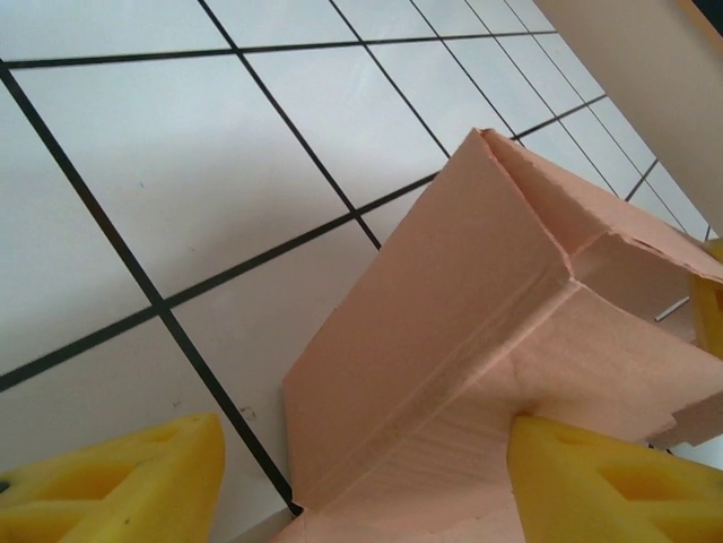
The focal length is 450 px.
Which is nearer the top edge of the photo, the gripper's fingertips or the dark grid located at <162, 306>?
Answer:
The dark grid located at <162, 306>
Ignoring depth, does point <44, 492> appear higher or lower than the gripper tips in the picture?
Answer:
Lower
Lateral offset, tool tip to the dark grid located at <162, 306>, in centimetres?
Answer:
Left: 6.6 centimetres
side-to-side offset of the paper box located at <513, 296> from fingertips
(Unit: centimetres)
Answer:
Right: 2.3 centimetres
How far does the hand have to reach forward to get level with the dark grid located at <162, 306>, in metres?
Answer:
~0.055 metres
